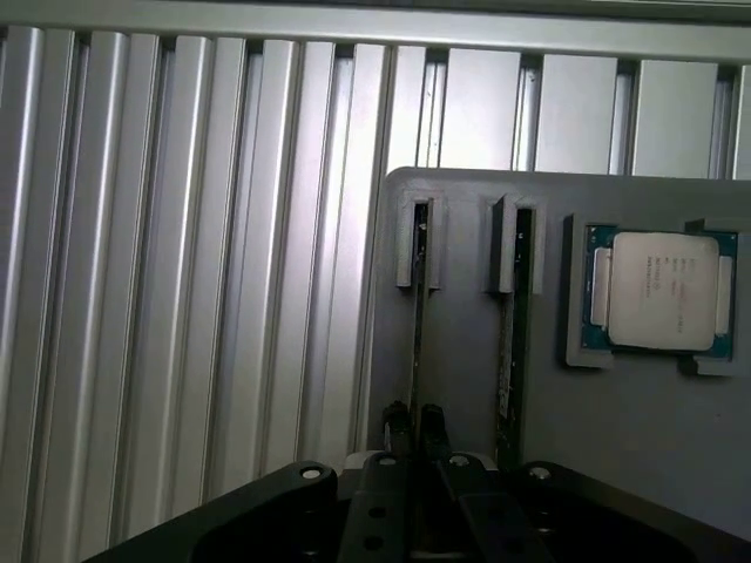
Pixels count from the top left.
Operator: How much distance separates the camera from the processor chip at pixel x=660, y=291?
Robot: Maybe 16.9 centimeters.
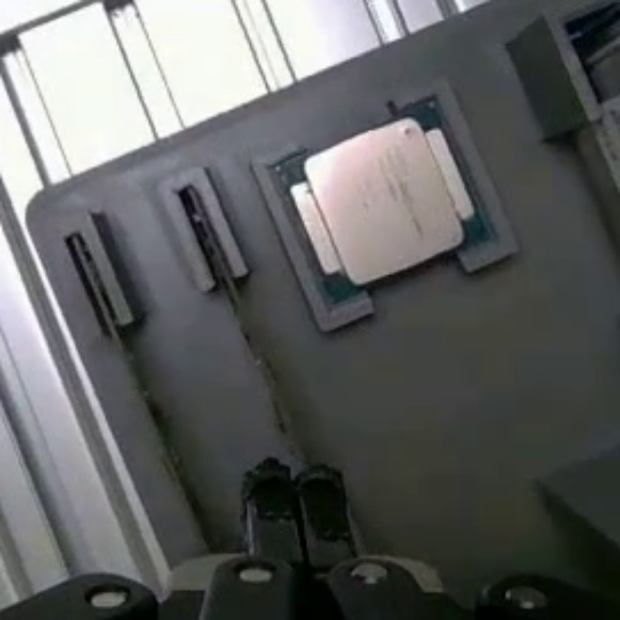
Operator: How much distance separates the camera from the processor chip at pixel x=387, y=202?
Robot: Maybe 26.9 centimeters.
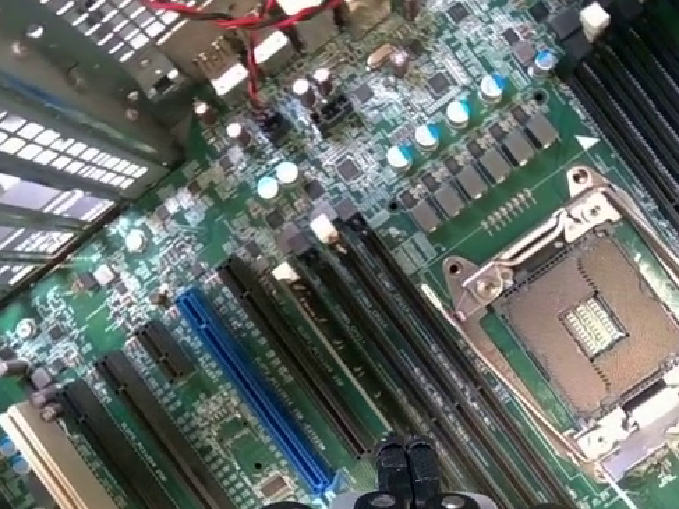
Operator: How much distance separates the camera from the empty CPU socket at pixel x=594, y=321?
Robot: Maybe 20.0 centimeters.
